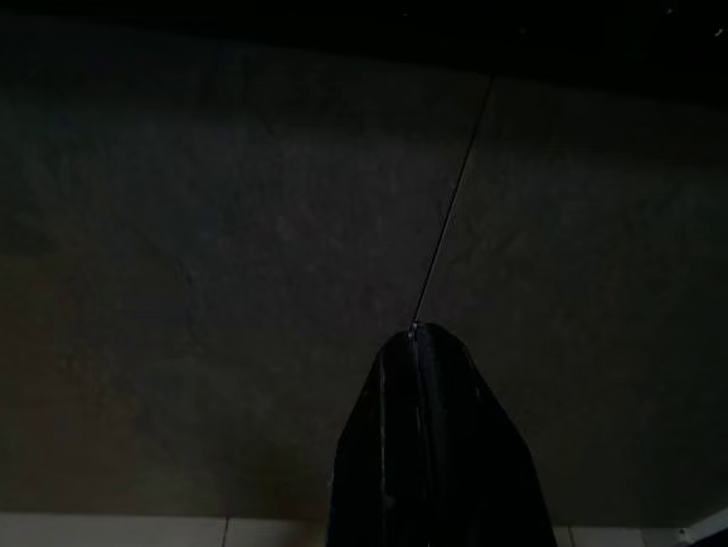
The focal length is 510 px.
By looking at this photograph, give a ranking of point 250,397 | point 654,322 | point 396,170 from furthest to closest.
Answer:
1. point 250,397
2. point 654,322
3. point 396,170

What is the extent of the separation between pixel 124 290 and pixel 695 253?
41.6cm

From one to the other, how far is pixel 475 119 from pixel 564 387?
317 mm

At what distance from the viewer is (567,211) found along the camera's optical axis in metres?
0.324

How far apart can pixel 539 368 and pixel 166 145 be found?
1.176ft

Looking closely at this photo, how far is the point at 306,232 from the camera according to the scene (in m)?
0.337

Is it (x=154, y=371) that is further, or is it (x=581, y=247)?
(x=154, y=371)

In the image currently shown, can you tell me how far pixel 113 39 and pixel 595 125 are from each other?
9.86 inches

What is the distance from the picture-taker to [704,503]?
2.554 ft

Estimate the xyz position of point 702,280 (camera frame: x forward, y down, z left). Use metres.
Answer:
(0.376, 0.005, -0.255)

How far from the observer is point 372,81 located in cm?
25.8

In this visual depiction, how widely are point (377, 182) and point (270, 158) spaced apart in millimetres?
64

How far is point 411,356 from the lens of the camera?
0.298ft

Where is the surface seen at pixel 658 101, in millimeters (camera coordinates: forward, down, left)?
(266, -92, -157)

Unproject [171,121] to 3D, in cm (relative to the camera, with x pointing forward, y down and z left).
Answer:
(27.5, -8.2, 10.3)

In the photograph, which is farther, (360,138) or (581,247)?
(581,247)

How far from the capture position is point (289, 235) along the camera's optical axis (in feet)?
1.108

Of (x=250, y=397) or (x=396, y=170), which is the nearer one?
(x=396, y=170)

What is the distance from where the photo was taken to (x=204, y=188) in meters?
0.309

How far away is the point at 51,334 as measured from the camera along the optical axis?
0.423 m

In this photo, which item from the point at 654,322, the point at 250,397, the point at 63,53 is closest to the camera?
the point at 63,53

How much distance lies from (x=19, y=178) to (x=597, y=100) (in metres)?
0.332

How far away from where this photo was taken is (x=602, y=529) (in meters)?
0.867
